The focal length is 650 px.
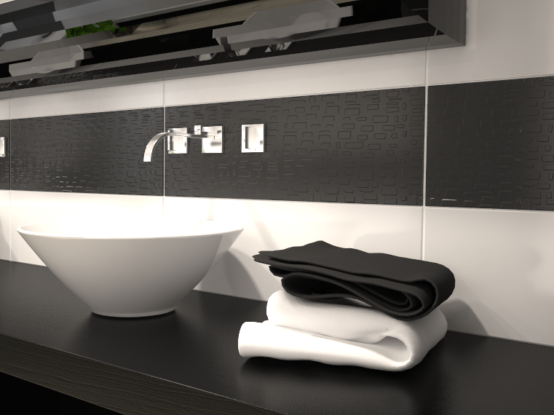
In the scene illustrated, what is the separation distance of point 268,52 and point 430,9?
1.42ft

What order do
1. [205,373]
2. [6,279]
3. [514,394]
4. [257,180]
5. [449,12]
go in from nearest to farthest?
[514,394] < [205,373] < [449,12] < [257,180] < [6,279]

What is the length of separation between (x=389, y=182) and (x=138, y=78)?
0.88 meters

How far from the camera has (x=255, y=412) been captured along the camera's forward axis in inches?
38.3

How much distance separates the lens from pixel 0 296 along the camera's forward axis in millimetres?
1791

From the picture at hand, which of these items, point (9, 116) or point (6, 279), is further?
point (9, 116)

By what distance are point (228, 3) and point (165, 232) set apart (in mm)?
687

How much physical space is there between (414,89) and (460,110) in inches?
4.8

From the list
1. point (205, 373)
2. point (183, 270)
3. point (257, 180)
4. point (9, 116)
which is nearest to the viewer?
point (205, 373)

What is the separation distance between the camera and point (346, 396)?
1022mm

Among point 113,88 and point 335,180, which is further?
point 113,88

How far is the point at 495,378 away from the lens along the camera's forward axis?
3.71ft

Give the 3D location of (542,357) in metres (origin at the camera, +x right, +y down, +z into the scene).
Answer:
(0.51, 0.29, 1.26)

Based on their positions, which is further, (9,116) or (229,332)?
(9,116)

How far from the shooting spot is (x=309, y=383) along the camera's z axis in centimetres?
108

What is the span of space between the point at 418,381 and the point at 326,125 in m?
0.76

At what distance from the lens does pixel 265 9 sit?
4.88ft

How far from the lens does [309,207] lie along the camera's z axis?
1693 mm

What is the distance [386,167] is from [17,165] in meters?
1.56

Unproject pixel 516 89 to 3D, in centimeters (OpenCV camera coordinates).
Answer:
(51, -25, 138)

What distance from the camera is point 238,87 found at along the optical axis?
5.97 feet

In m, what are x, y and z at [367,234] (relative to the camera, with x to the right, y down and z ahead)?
(0.22, 0.07, 1.59)

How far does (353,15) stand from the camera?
139 cm
